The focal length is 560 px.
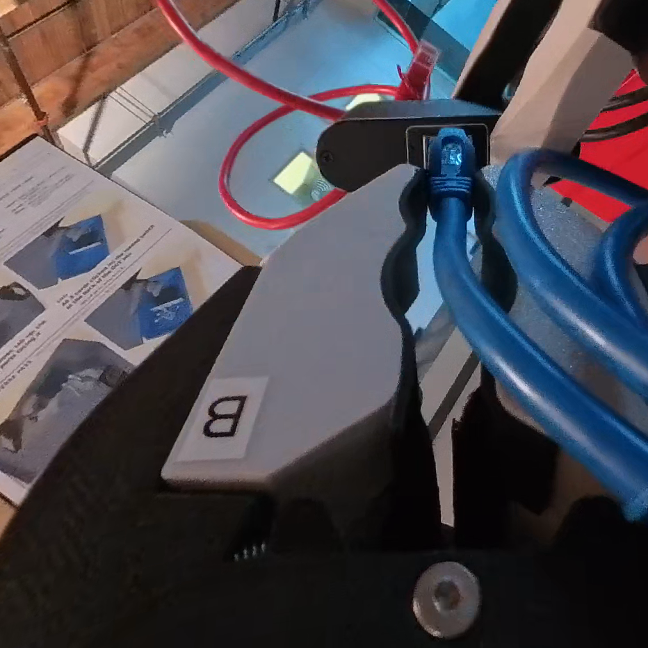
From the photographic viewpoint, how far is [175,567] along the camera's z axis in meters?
0.066

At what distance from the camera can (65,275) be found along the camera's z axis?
67.6 centimetres

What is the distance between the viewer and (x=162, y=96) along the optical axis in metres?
5.122

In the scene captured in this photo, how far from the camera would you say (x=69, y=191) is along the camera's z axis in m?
0.722

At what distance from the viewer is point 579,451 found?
0.061m

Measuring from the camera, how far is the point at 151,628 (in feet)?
0.193
